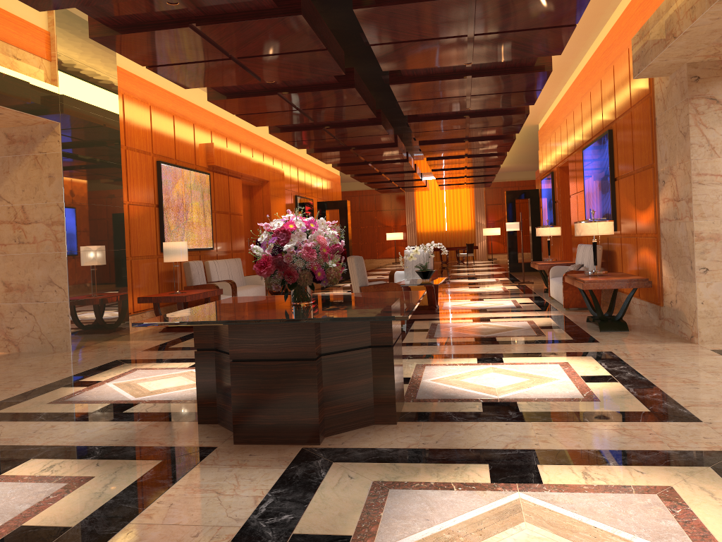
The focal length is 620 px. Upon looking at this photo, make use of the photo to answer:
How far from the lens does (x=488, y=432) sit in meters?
3.67

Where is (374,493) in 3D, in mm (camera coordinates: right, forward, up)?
(60, 2852, -1130)

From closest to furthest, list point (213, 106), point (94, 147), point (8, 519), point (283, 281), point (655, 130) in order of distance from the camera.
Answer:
1. point (8, 519)
2. point (283, 281)
3. point (655, 130)
4. point (94, 147)
5. point (213, 106)

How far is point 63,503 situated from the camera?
9.53 ft

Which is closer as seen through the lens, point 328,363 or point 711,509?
point 711,509

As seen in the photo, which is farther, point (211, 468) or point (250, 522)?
point (211, 468)

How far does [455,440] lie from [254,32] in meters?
4.48

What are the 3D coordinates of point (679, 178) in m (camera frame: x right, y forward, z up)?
(3.26, 6.40, 0.69)

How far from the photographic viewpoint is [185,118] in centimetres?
1110

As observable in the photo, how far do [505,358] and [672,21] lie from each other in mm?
3287

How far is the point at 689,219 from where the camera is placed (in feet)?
20.2

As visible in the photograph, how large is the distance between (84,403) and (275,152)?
12140 millimetres

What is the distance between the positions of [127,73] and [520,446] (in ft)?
26.5

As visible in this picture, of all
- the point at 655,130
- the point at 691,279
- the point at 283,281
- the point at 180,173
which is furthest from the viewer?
the point at 180,173

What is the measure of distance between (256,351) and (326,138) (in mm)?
9526

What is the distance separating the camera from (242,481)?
10.1 feet

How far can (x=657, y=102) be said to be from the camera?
698 cm

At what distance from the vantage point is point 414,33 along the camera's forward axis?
6.48 meters

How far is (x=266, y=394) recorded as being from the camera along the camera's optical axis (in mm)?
3621

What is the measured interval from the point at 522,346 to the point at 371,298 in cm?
258

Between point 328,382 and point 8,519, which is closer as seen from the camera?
point 8,519

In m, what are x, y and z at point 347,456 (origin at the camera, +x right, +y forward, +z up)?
(-0.07, 3.36, -1.13)

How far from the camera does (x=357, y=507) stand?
8.91 feet
